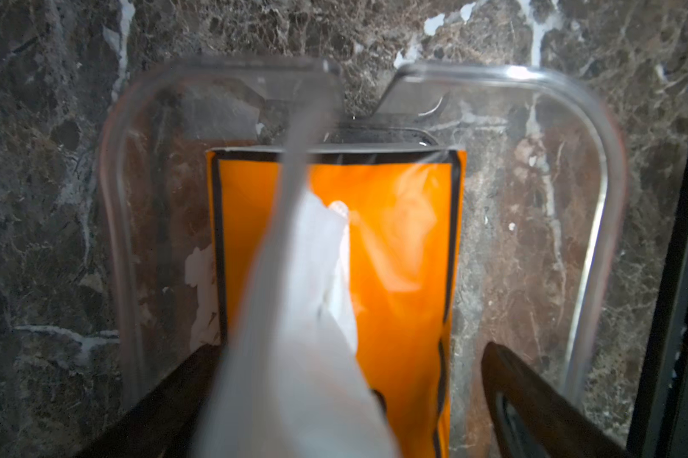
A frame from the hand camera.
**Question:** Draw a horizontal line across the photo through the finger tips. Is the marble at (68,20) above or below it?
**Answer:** above

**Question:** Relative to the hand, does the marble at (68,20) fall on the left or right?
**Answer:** left

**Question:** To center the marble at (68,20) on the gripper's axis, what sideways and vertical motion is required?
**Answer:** 6.2 inches to the left / 3.9 inches up

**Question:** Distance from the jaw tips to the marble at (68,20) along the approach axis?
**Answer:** 4.7 inches

